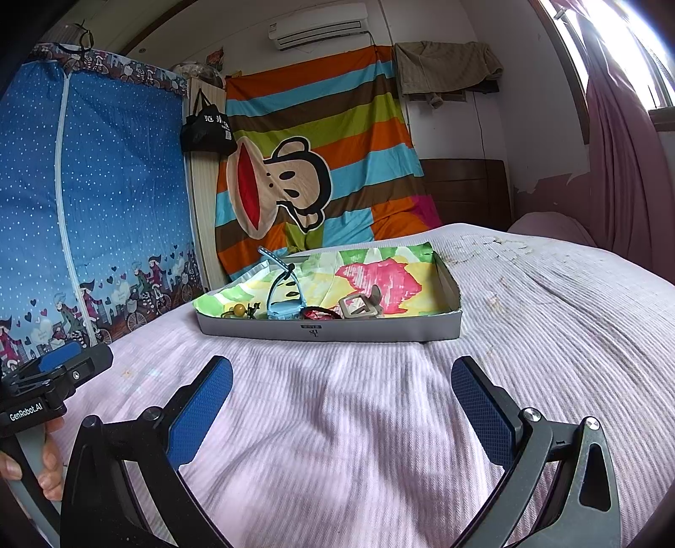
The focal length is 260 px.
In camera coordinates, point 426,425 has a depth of 6.1 in.
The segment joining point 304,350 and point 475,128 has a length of 73.3 in.
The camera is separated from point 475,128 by 53.7 in.
